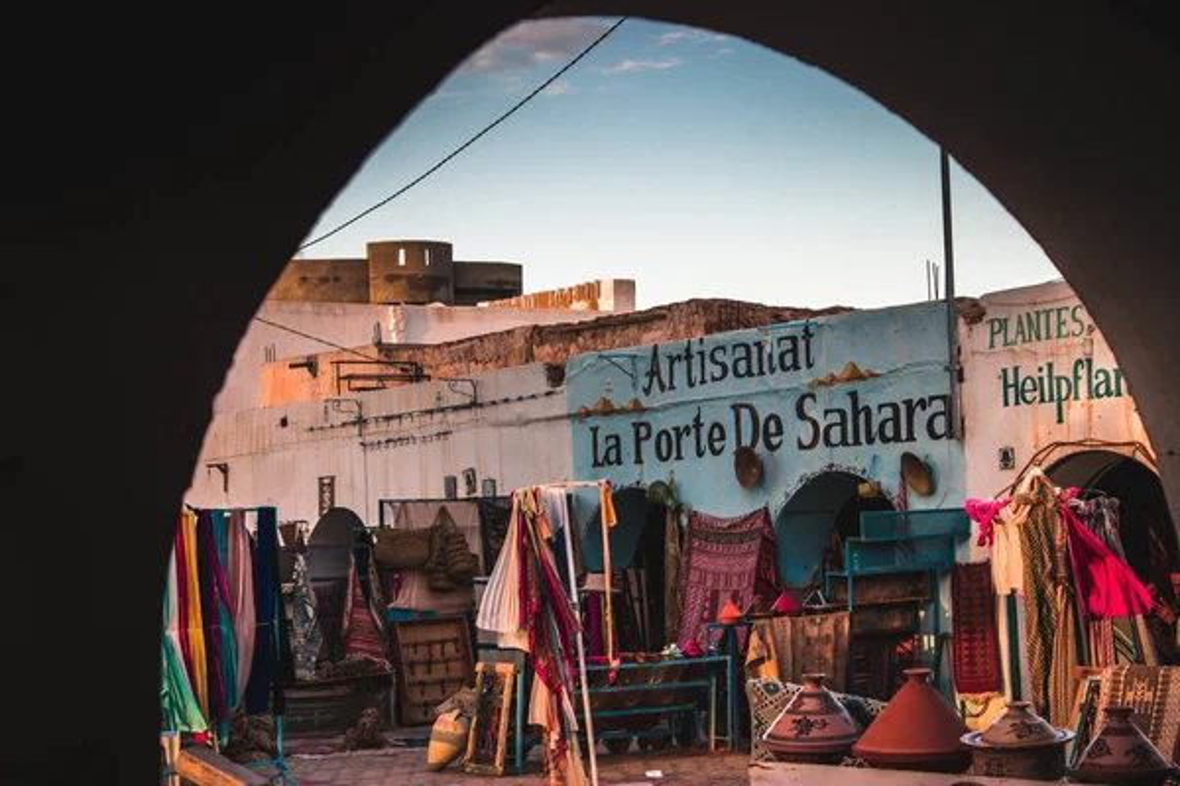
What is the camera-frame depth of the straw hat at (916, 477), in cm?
1468.0
